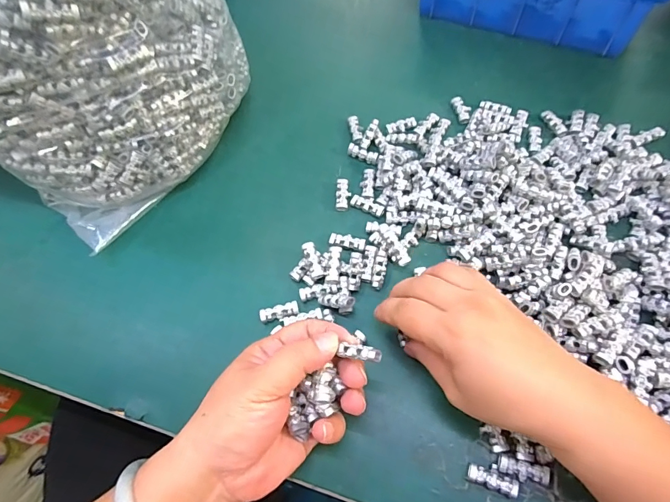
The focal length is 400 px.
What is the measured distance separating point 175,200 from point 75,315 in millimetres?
125

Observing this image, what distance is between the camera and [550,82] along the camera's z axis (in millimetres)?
406

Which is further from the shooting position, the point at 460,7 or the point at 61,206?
the point at 460,7

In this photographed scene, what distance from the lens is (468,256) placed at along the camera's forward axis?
31.0 cm

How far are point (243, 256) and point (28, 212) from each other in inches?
8.22

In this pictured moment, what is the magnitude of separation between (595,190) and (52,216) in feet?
1.583

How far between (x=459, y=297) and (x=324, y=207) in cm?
15.9

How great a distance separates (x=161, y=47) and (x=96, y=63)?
5.0cm

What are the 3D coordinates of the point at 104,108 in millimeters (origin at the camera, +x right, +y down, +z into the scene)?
(-172, -106, 298)

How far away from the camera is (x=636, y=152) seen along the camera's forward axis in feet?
1.149

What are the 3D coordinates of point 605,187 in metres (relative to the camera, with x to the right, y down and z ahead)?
(0.228, -0.053, 0.338)

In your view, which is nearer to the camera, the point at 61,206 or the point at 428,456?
the point at 428,456

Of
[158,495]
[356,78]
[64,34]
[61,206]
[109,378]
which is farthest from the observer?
[356,78]

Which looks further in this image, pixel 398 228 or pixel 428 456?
pixel 398 228

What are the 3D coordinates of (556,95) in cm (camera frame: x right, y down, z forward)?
(22.0, -15.4, 39.6)

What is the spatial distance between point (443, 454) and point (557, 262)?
16.3cm

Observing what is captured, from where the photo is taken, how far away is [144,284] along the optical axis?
0.332 meters

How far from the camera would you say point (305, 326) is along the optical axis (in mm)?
259

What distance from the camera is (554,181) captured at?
1.092ft

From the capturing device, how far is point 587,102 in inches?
15.41

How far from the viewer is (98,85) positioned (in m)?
0.287

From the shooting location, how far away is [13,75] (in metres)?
0.256

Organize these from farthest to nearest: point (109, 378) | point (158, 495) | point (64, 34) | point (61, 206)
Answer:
point (61, 206)
point (109, 378)
point (64, 34)
point (158, 495)
